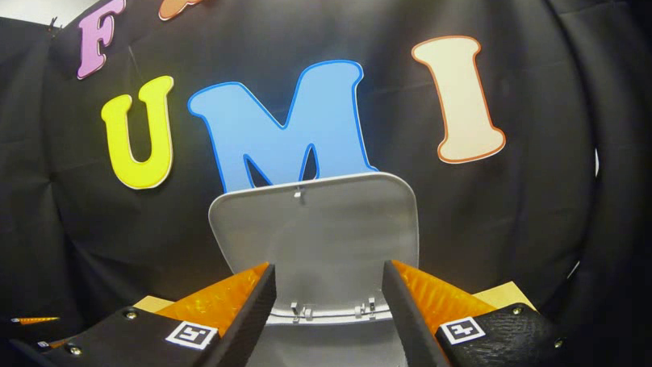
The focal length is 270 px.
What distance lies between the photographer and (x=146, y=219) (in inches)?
20.60

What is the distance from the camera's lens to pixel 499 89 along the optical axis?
1.364 feet

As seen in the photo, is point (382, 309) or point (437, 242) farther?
point (437, 242)

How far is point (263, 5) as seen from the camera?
1.332 feet

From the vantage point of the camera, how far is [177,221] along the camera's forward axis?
51.6 cm

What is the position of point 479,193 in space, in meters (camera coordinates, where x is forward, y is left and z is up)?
(0.467, -0.315, -0.031)

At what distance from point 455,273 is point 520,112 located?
426 mm

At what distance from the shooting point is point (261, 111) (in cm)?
45.1

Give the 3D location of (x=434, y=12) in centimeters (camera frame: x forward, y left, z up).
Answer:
(39.4, -23.1, 39.9)

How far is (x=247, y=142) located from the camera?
0.463m

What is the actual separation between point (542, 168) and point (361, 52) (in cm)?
49.4

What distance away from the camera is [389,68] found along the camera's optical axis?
17.07 inches

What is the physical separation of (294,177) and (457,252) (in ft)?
1.281

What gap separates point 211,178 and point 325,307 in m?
0.360

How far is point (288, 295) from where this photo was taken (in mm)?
264

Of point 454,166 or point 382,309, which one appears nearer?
point 382,309

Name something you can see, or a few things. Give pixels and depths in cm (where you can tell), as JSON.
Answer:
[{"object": "raised lid", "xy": [316, 238], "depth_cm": 23.4}, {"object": "bin", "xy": [335, 364]}, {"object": "table", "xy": [503, 297], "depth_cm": 48.2}]
